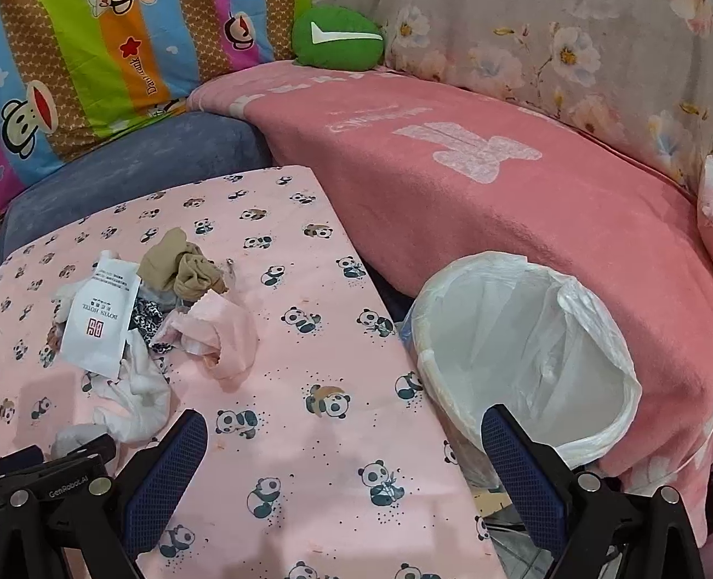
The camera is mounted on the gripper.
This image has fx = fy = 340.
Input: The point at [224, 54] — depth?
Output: Approx. 34.6 inches.
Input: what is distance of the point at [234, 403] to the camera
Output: Approx. 9.9 inches.
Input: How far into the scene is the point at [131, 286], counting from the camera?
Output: Approx. 10.5 inches.
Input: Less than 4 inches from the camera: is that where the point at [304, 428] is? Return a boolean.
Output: False
